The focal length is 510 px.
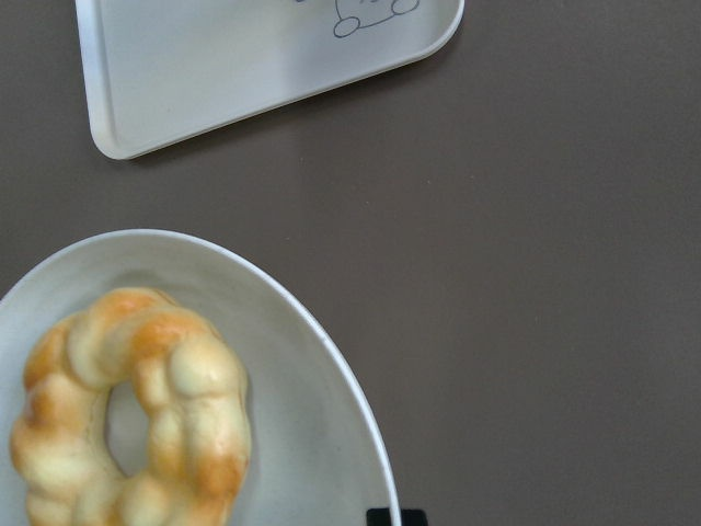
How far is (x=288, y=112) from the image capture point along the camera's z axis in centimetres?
35.7

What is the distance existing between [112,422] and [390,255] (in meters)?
0.187

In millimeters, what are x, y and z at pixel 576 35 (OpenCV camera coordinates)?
(127, -127, 285)

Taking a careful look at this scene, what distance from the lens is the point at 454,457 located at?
308 mm

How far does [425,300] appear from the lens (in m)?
0.316

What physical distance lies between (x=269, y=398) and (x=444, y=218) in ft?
0.563

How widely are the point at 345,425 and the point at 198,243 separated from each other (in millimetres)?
82

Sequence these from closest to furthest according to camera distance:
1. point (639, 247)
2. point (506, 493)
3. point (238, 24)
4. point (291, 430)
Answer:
1. point (291, 430)
2. point (639, 247)
3. point (506, 493)
4. point (238, 24)

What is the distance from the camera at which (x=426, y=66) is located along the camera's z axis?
0.318 m

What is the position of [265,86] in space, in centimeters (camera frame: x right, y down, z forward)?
(-6.1, -12.5, 36.0)

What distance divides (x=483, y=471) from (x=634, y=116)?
21.8 centimetres

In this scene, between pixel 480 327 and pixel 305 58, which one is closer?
pixel 480 327

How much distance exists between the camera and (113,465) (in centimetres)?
19.2

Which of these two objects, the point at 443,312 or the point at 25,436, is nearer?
the point at 25,436

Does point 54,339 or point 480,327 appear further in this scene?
point 480,327

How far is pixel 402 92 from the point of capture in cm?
32.4

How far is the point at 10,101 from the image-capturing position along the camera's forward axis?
1.545 ft

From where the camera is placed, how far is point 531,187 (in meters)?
0.293

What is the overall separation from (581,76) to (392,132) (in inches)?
4.43

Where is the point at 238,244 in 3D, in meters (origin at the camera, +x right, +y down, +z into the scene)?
(-0.083, -0.012, 0.370)

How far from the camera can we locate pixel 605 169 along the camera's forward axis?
0.278 m

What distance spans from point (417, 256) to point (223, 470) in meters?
0.189

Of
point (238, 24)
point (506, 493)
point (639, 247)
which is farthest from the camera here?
point (238, 24)
